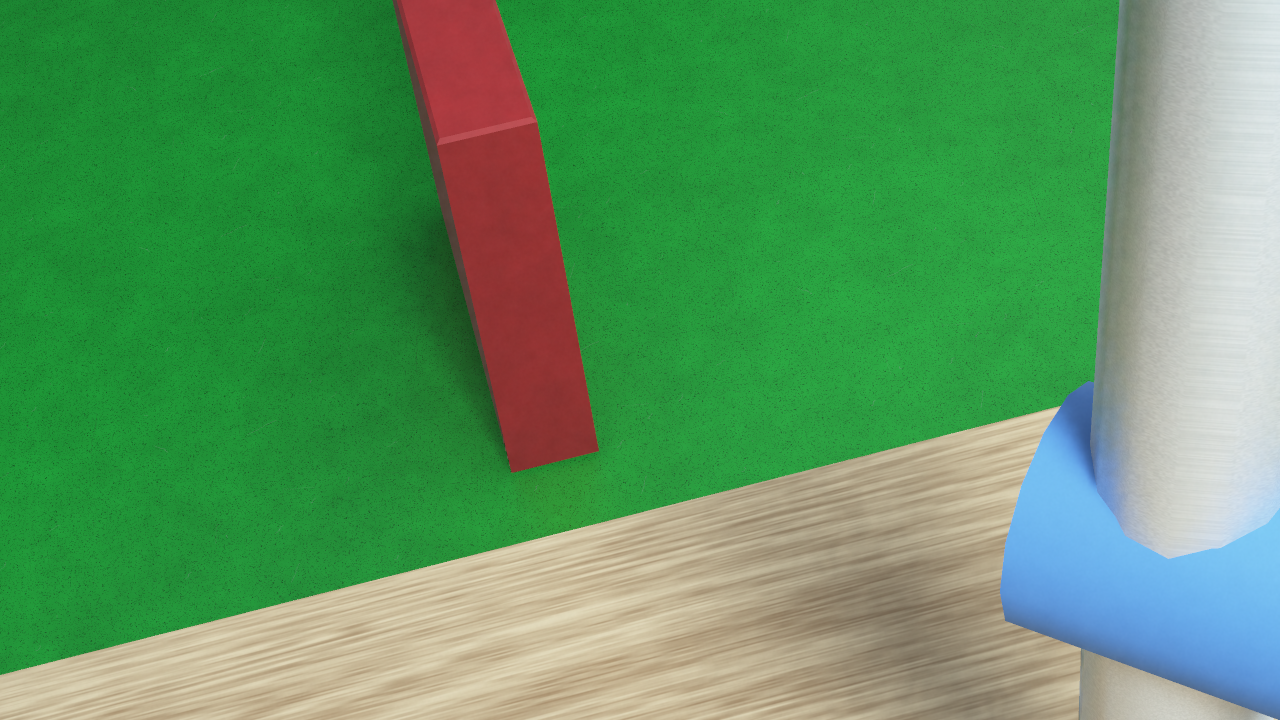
[request] Range to pixel column 1215, row 574, in millimeters? Roughly is fine.
[reply] 442
[request] Range to pixel column 21, row 512, in millimeters? Roughly is fine.
[reply] 2137
[request] Range to pixel column 187, row 77, in millimeters? Roughly is fine.
[reply] 2701
[request] Range to pixel column 1222, row 420, in millimeters? Roughly is fine.
[reply] 420
[request] Range to pixel column 1091, row 447, in millimeters? Roughly is fine.
[reply] 459
[request] Range to pixel column 1101, row 699, in millimeters? Roughly is fine.
[reply] 493
[request] Looking at this photo, what's the depth of pixel column 36, row 573, in millimeters? Roughly is fine.
[reply] 2069
